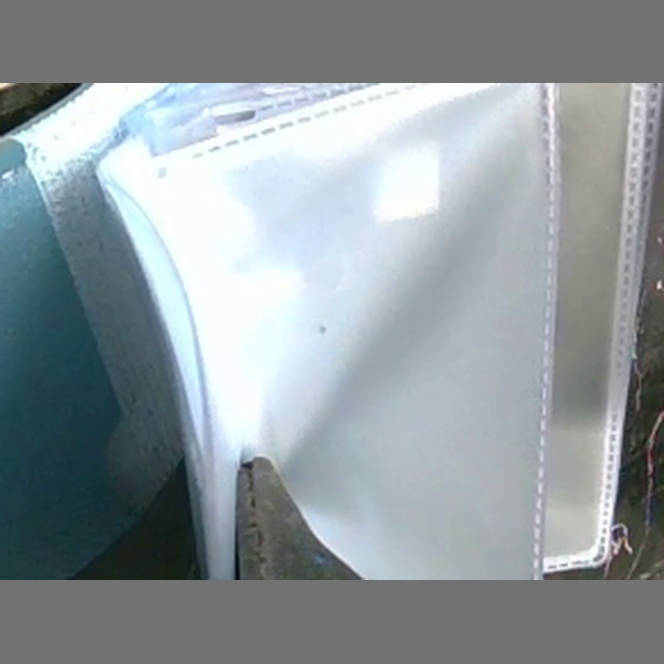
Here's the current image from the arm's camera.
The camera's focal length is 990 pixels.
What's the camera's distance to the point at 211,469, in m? 0.117 metres
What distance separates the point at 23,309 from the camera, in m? 0.110 metres
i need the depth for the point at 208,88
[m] 0.121 metres
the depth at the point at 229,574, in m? 0.105 metres
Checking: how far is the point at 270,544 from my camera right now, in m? 0.103 metres
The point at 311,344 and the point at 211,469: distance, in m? 0.028 metres
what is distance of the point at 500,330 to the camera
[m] 0.148 metres
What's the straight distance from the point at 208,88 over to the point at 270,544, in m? 0.056 metres
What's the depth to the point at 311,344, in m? 0.138 metres
